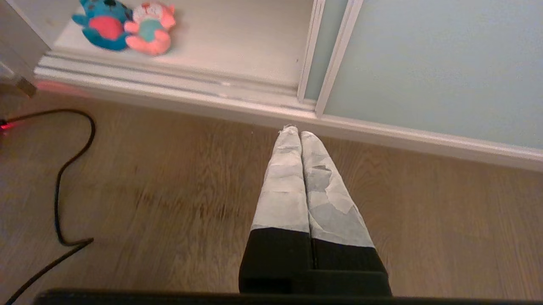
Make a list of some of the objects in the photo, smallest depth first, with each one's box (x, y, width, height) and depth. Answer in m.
blue plush toy: [72, 0, 60, 51]; 0.718 m
pink plush toy: [124, 2, 52, 53]; 0.732 m

